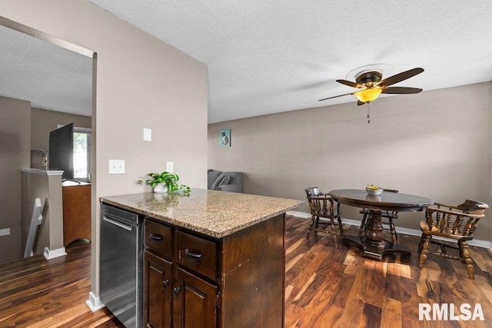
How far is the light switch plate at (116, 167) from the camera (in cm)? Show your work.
Edges: (108, 166), (125, 166)
Real size ≈ 13.5 cm
Apparent size = 125 − 108 = 17 px
Focal length ≈ 200 px
Distance = focal length × real size / apparent size = 200 × 13.5 / 17 = 158.8 cm
